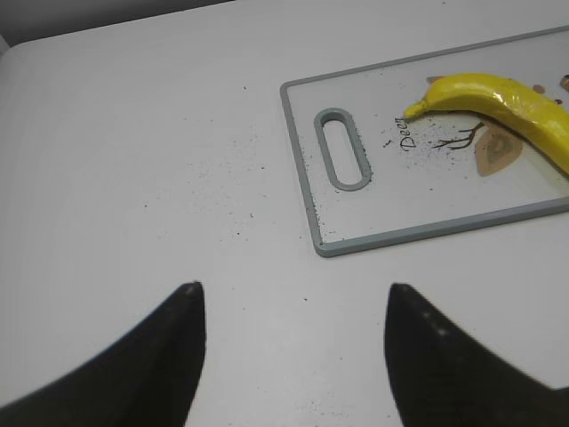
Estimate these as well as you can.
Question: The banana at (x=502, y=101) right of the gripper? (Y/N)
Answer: Y

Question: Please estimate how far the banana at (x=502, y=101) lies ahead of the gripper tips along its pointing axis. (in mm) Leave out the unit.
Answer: 307

